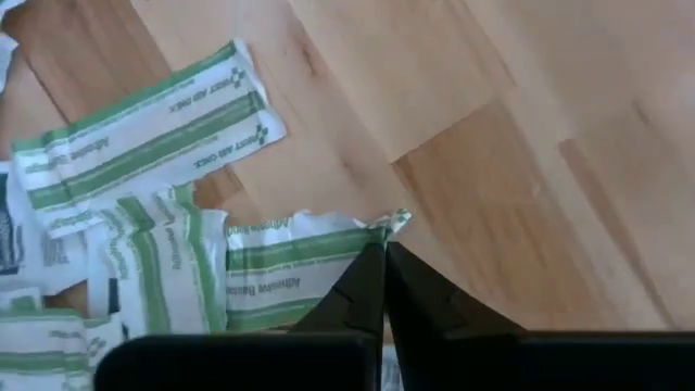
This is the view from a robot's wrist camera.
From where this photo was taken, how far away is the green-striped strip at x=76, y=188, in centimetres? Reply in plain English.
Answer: Along the camera's viewing axis, the green-striped strip at x=76, y=188 is 11.5 cm out.
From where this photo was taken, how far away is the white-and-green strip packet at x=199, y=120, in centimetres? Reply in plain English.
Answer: Along the camera's viewing axis, the white-and-green strip packet at x=199, y=120 is 11.0 cm out.
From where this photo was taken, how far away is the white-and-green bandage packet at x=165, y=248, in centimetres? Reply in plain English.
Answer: Along the camera's viewing axis, the white-and-green bandage packet at x=165, y=248 is 11.3 cm out.
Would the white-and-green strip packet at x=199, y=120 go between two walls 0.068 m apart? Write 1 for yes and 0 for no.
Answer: 1
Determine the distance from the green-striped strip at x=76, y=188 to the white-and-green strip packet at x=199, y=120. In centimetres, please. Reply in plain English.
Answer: The segment joining the green-striped strip at x=76, y=188 and the white-and-green strip packet at x=199, y=120 has a length of 4.9 cm.
